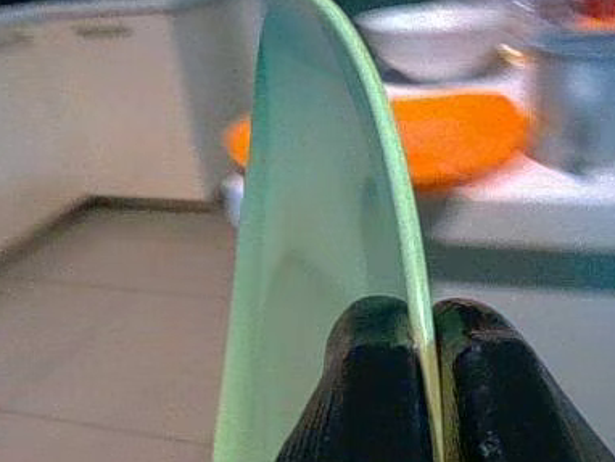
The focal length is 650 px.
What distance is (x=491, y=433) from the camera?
62 millimetres

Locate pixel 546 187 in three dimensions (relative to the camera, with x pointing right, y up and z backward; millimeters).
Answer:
(134, 25, -354)

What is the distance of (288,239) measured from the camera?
20.7cm

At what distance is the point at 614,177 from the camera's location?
1.163 ft

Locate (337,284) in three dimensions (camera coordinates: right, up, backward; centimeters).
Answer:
(0.7, -1.3, -16.2)

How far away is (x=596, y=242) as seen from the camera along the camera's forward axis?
0.354m

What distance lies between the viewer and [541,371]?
0.070 m

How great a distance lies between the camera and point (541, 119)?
39.2 centimetres

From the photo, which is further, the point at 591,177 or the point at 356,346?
the point at 591,177

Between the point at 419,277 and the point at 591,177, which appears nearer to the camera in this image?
the point at 419,277

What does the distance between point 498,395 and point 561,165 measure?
1.119ft

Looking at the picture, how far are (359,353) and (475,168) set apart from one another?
12.44 inches

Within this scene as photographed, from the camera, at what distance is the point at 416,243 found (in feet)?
0.291

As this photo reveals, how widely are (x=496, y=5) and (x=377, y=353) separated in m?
0.693

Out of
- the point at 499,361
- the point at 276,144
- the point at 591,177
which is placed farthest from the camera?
the point at 591,177

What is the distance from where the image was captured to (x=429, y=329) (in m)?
0.081

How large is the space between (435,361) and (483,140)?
350 millimetres

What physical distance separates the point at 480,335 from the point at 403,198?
2.4 cm

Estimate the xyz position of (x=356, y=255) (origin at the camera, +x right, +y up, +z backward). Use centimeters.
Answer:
(1.1, -0.6, -14.8)

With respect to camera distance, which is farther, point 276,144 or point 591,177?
point 591,177

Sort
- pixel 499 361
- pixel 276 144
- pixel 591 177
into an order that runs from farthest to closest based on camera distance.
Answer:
1. pixel 591 177
2. pixel 276 144
3. pixel 499 361

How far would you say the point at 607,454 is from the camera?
63 mm
